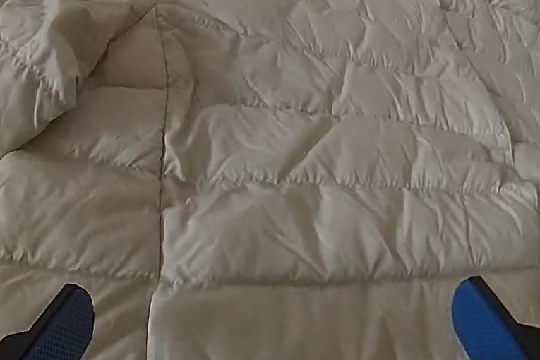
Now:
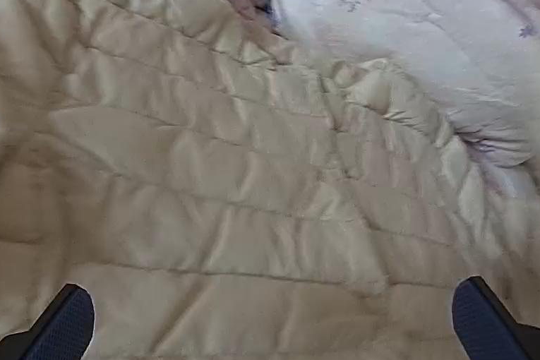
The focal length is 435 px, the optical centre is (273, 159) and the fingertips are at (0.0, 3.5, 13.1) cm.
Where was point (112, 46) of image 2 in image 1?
out of view
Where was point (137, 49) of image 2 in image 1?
out of view
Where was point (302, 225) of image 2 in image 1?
[421, 82]
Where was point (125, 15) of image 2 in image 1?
out of view
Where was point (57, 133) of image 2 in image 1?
[180, 2]
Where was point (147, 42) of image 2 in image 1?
out of view
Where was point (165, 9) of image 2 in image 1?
out of view
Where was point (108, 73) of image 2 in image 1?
out of view
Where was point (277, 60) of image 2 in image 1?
out of view
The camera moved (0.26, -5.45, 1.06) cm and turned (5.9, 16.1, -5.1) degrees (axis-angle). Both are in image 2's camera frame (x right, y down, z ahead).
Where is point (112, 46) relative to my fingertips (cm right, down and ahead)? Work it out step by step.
Same point in image 1: out of view, so can't triangulate
Depth by eye ≈ 24.3 cm
Right of the camera ≈ -9.7 cm
Down from the camera ≈ -6.8 cm
Offset = (right, down, depth) - fingertips = (-9.7, -6.8, 24.3) - (0.0, 3.5, 13.1) = (-9.7, -10.3, 11.2) cm
Between the fingers? no
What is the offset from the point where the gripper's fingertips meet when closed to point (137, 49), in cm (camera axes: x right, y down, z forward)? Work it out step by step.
Same point in image 1: out of view, so can't triangulate
Depth by eye ≈ 25.4 cm
Right of the camera ≈ -8.4 cm
Down from the camera ≈ -6.8 cm
Offset = (right, down, depth) - fingertips = (-8.4, -6.8, 25.4) - (0.0, 3.5, 13.1) = (-8.4, -10.3, 12.3) cm
Between the fingers? no
